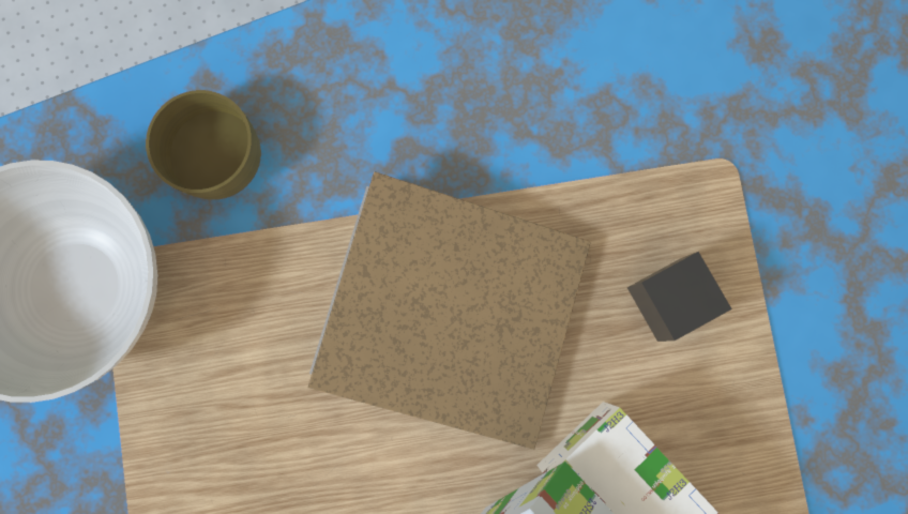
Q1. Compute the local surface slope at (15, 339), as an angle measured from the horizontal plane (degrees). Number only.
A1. 44

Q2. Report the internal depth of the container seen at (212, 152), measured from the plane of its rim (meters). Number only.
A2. 0.031

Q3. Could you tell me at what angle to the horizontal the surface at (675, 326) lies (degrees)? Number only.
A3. 1

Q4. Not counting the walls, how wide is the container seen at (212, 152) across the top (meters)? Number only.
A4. 0.061

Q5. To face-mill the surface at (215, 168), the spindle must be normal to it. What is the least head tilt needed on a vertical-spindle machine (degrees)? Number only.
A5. 0

